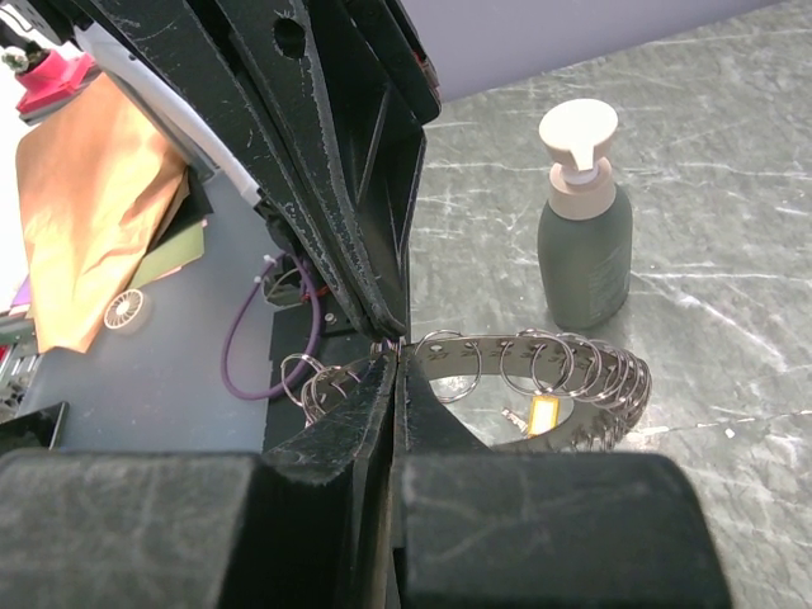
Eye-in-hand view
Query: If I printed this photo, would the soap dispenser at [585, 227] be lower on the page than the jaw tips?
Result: No.
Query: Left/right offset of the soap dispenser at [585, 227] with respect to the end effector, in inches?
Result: Right by 5.0 inches.
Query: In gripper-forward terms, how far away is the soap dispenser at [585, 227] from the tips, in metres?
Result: 0.190 metres.
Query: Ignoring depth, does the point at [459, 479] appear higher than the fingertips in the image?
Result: No.
